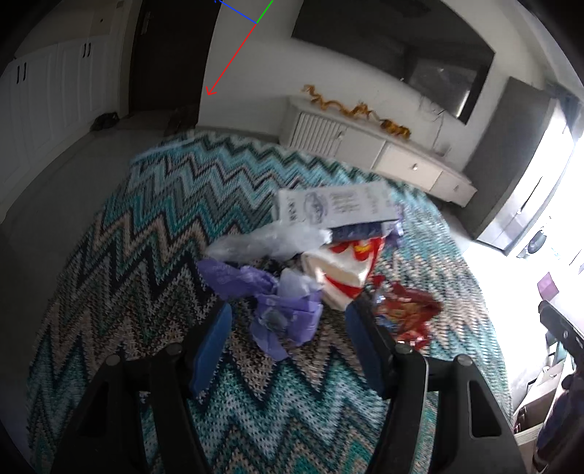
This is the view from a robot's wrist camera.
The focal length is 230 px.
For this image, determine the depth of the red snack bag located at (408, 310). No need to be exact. 7 inches
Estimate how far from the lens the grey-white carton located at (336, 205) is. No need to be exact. 9 inches
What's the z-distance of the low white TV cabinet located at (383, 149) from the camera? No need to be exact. 50 inches
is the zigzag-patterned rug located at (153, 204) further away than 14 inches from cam nope
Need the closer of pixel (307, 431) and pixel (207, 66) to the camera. pixel (307, 431)
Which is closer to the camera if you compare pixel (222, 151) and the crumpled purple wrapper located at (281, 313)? the crumpled purple wrapper located at (281, 313)
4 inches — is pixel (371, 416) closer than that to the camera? nope
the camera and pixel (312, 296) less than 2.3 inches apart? nope
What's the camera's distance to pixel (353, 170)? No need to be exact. 17 inches
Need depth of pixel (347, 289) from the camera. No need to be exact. 8 inches
